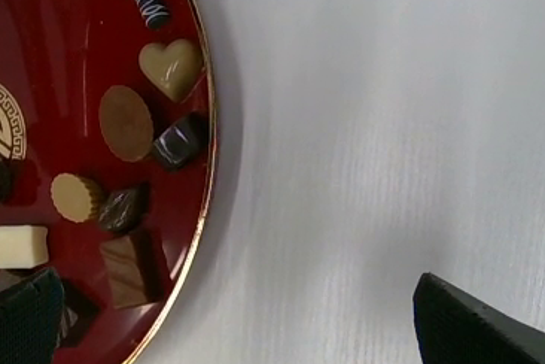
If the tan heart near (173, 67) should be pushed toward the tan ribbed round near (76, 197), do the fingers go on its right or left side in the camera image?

right

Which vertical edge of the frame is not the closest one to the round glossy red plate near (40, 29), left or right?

right

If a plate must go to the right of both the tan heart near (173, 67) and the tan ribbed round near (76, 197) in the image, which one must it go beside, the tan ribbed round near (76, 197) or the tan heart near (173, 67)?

the tan heart

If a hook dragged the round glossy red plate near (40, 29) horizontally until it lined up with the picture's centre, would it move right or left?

right

